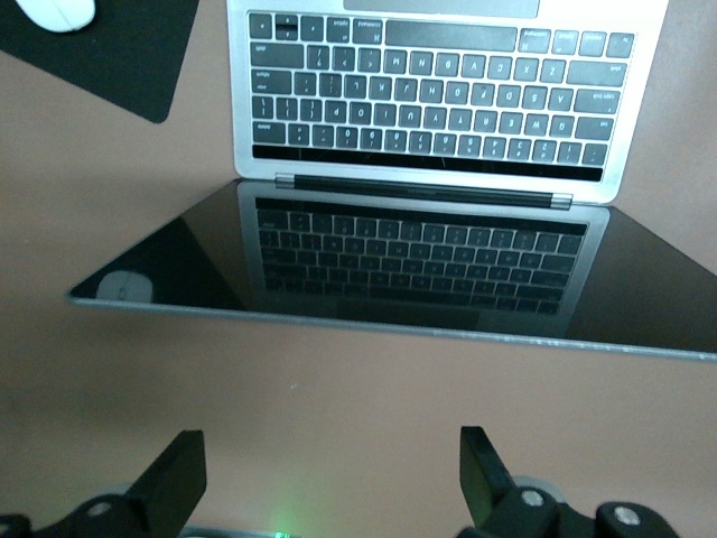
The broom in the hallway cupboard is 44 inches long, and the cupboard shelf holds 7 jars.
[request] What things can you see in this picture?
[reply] I can see an open laptop, a white mouse, a dark mouse pad, a tan surface and two black gripper fingers.
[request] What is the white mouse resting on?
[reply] The white mouse is resting on a dark mouse pad.
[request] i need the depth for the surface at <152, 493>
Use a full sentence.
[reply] In this image, the depth of the surface at <152, 493> is roughly 4.5 inches.
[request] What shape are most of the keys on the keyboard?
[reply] Square with rounded corners
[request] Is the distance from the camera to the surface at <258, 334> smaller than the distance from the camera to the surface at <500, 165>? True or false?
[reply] False
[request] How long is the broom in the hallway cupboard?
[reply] The broom in the hallway cupboard is 44 inches long.
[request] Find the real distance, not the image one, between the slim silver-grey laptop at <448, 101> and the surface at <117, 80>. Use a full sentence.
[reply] The straight-line distance between the slim silver-grey laptop at <448, 101> and the surface at <117, 80> is 10.2 inches.
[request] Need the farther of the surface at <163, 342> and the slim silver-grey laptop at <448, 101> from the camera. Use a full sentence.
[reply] Comparing the surface at <163, 342> with the slim silver-grey laptop at <448, 101>, the object at greater depth is the surface at <163, 342>.
